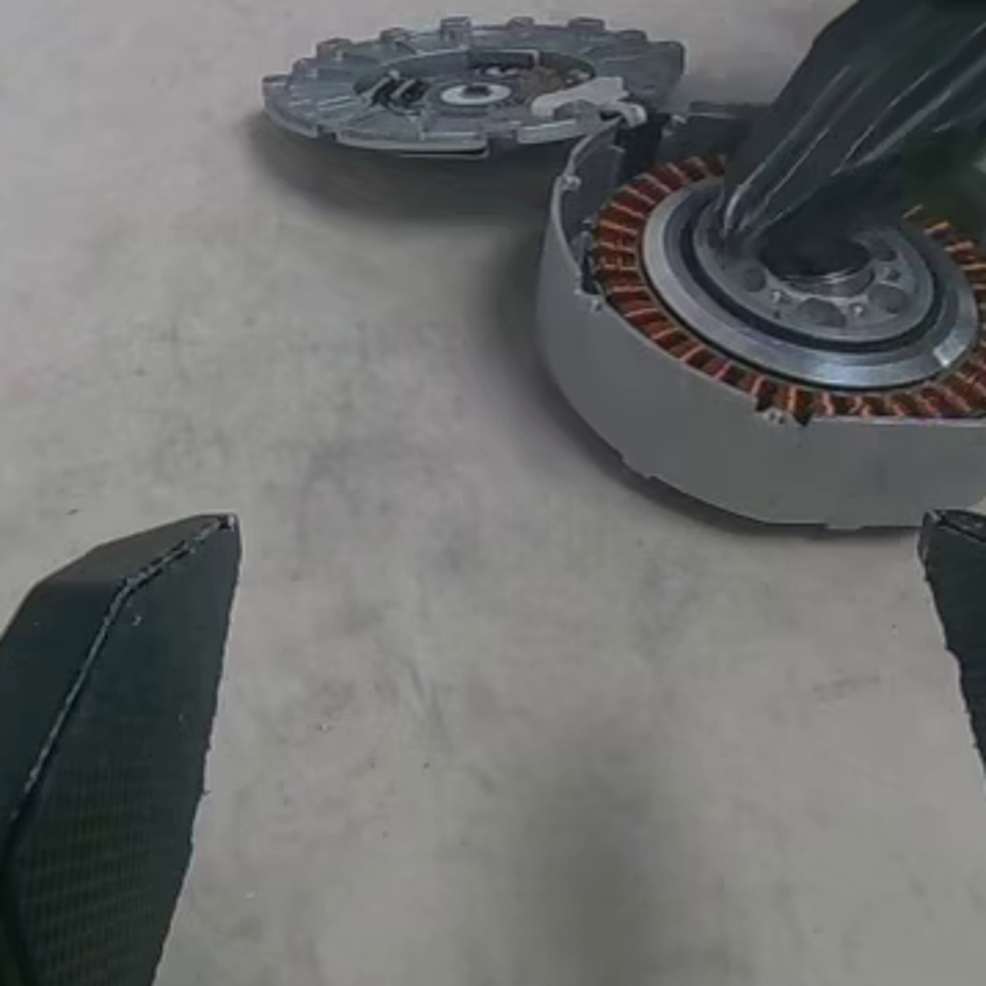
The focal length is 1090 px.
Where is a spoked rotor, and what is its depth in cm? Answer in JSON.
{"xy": [431, 78], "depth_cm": 21.9}
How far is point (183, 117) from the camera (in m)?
0.22
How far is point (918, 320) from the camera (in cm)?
16.5
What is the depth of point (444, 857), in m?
0.12
